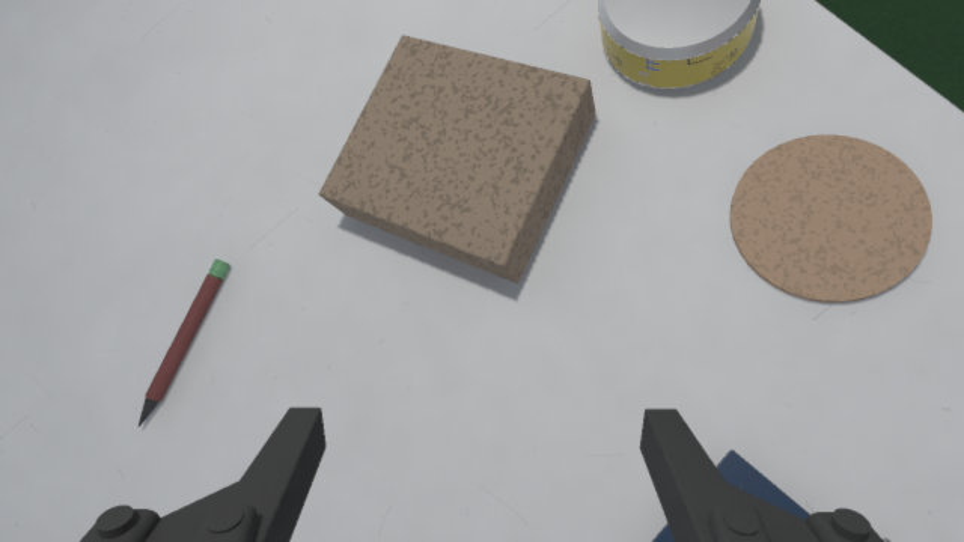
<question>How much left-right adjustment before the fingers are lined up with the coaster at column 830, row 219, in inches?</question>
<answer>6.7 to the right</answer>
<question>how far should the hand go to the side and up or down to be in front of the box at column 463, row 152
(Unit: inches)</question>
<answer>0.4 to the left, then 0.3 up</answer>
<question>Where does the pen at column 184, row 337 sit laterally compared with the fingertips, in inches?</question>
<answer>7.5 to the left</answer>
